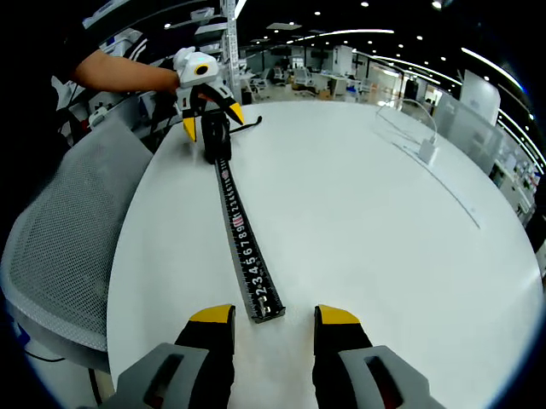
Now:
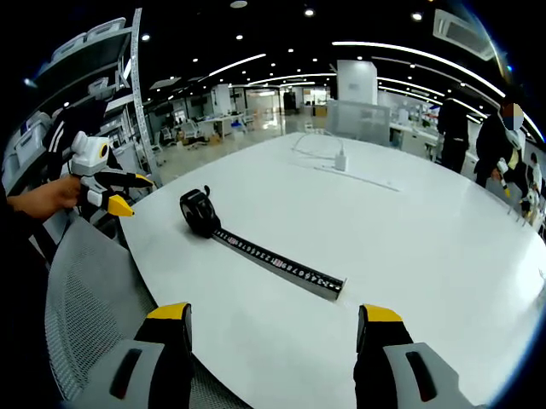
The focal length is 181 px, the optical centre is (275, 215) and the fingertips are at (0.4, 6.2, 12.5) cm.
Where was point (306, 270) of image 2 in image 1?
[255, 252]
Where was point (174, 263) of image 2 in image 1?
[167, 177]
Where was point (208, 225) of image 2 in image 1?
[217, 149]
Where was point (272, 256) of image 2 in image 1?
[240, 209]
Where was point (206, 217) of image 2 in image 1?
[214, 140]
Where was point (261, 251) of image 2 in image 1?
[235, 198]
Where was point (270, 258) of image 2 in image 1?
[236, 210]
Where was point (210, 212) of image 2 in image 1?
[220, 135]
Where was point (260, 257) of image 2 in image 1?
[229, 204]
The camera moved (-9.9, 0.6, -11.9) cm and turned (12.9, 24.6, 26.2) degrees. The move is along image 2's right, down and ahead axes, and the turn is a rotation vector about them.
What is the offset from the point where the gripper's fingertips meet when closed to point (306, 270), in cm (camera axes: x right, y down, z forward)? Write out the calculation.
Same point in image 1: (255, 252)
Lens distortion: small
Corrected for the turn = (255, 252) rotated by (-12.9, -24.6, -26.2) degrees = (199, 332)
Parallax in x = 199 - 306 = -107 px
Pixels from centre = 199 - 275 = -76 px
Depth = (focal length * move right - pixels from centre * move ahead) / parallax = (181 * (-9.9) - (-76) * (-11.9)) / (-107) = (-1791.9 - 904.4) / (-107) = -2696.3 / (-107) = 25.2 cm
Right of the camera ≈ 4.5 cm
Down from the camera ≈ 7.9 cm
From the fingertips = (right, down, depth) - fingertips = (4.5, 7.9, 25.2) - (0.4, 6.2, 12.5) = (4.1, 1.7, 12.7) cm
Between the fingers? no
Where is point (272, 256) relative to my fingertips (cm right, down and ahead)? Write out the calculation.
Same point in image 1: (240, 209)
Lens distortion: small
Corrected for the turn = (240, 209) rotated by (-12.9, -24.6, -26.2) degrees = (158, 293)
Parallax in x = 158 - 272 = -114 px
Pixels from centre = 158 - 275 = -117 px
Depth = (focal length * move right - pixels from centre * move ahead) / parallax = (181 * (-9.9) - (-117) * (-11.9)) / (-114) = (-1791.9 - 1392.3) / (-114) = -3184.2 / (-114) = 27.9 cm
Right of the camera = (x - centre x) * depth / focal length = (272 - 275) * 27.9 / 181 = -0.5 cm
Down from the camera = (y - centre y) * depth / focal length = (256 - 215) * 27.9 / 181 = 6.3 cm
From the fingertips = (right, down, depth) - fingertips = (-0.5, 6.3, 27.9) - (0.4, 6.2, 12.5) = (-0.9, 0.1, 15.4) cm
Between the fingers? no
